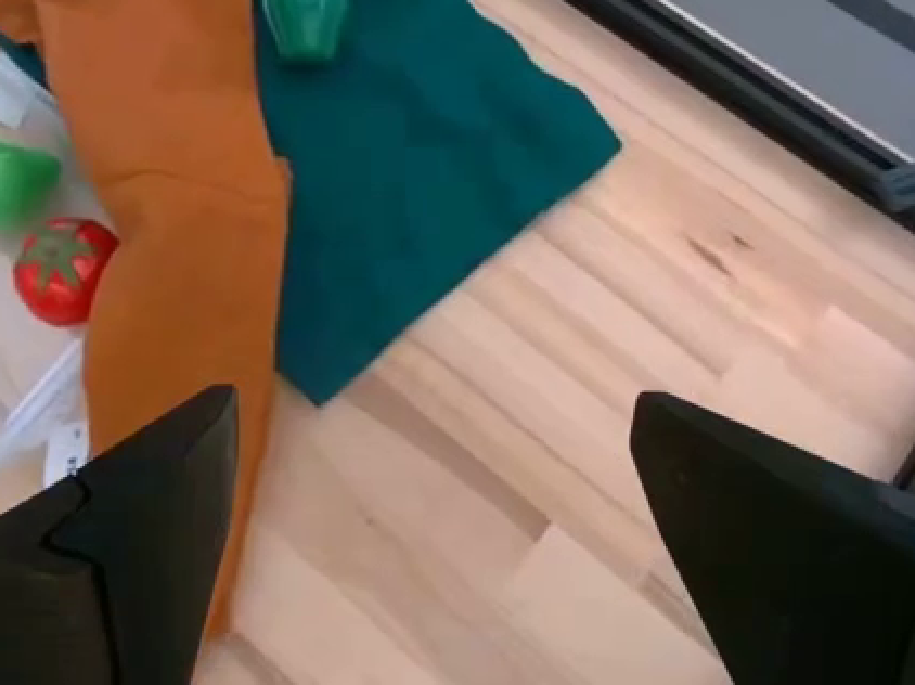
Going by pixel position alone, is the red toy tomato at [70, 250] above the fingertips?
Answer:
yes
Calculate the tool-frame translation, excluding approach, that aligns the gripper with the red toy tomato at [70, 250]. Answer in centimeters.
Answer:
15.1 centimeters to the left, 3.9 centimeters down
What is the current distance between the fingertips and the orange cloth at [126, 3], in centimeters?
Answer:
about 37.0 centimeters
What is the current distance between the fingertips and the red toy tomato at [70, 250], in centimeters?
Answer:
about 27.6 centimeters
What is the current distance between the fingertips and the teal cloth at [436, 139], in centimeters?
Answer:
about 31.1 centimeters
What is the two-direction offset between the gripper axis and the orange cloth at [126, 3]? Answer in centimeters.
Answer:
14.5 centimeters to the left, 7.5 centimeters up
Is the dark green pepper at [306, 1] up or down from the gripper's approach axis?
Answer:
up
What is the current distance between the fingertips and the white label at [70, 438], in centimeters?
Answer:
about 30.0 centimeters
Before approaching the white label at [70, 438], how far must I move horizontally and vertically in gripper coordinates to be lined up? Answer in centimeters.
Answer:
16.1 centimeters to the left, 13.6 centimeters down
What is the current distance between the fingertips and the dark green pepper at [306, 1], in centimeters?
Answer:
about 33.3 centimeters
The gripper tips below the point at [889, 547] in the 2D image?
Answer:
no
